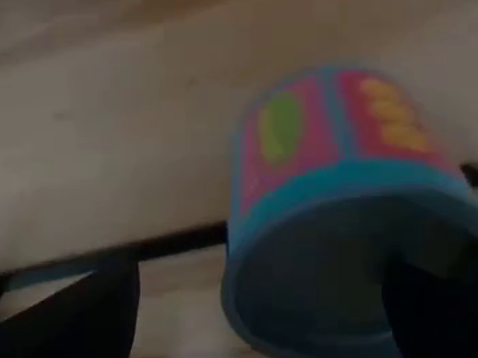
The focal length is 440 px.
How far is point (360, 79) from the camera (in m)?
0.115
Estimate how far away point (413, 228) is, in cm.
9.8
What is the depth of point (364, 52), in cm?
11.7
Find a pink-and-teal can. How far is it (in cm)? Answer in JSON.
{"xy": [358, 217], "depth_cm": 9.5}
